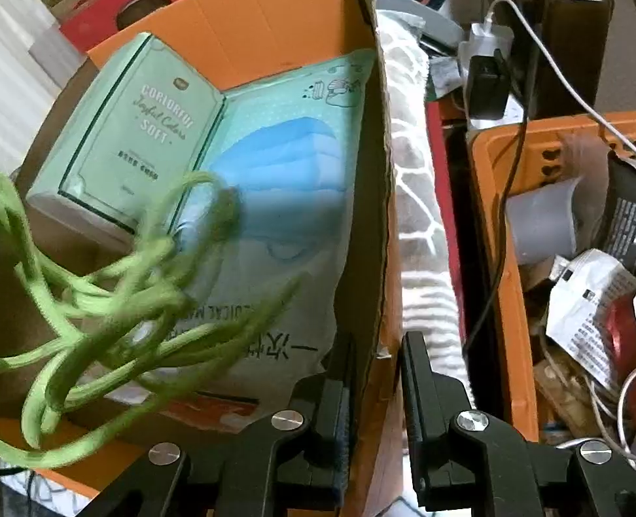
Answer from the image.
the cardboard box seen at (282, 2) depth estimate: 239 millimetres
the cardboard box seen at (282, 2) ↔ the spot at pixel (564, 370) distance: 320 millimetres
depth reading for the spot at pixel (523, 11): 308 millimetres
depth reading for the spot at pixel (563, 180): 285 millimetres
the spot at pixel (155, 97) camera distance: 226 millimetres
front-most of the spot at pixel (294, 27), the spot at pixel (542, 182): The spot at pixel (294, 27)
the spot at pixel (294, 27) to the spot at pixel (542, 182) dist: 242 millimetres
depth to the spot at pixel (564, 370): 227 millimetres
